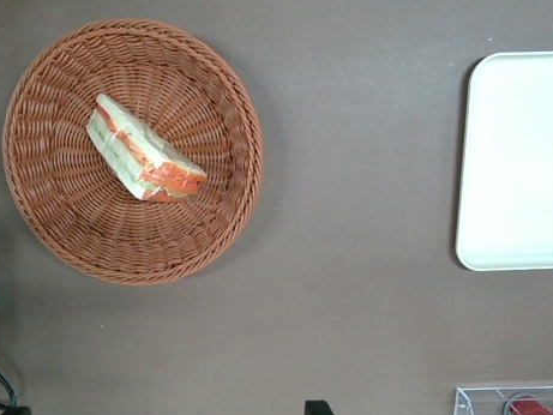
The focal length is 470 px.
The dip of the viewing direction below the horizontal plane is 80 degrees.
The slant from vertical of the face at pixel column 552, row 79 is 89 degrees.
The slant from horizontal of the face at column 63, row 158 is 3 degrees.
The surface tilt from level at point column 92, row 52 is 58 degrees.
